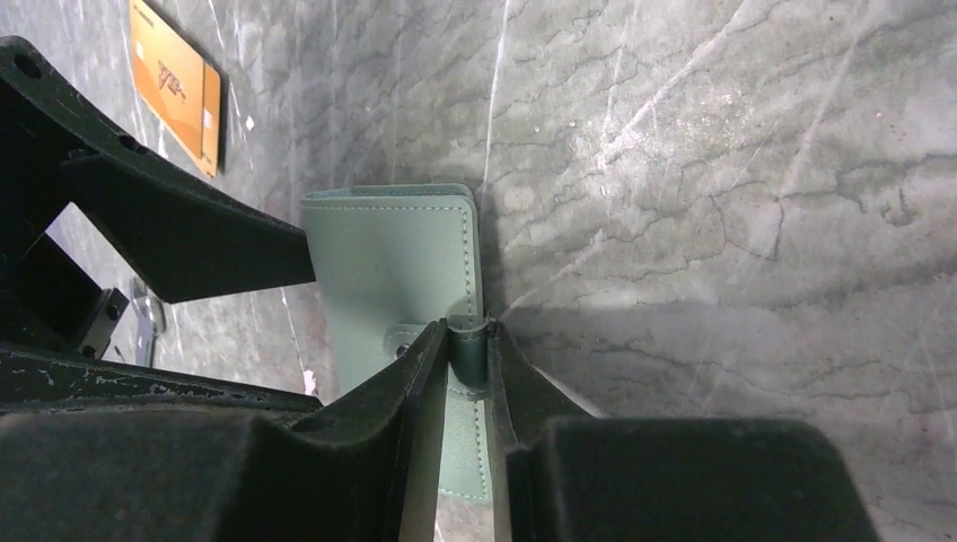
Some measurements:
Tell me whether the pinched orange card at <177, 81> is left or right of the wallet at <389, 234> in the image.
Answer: left
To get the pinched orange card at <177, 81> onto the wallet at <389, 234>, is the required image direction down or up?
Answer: down
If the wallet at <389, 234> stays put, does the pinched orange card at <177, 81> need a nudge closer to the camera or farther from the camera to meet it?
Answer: closer
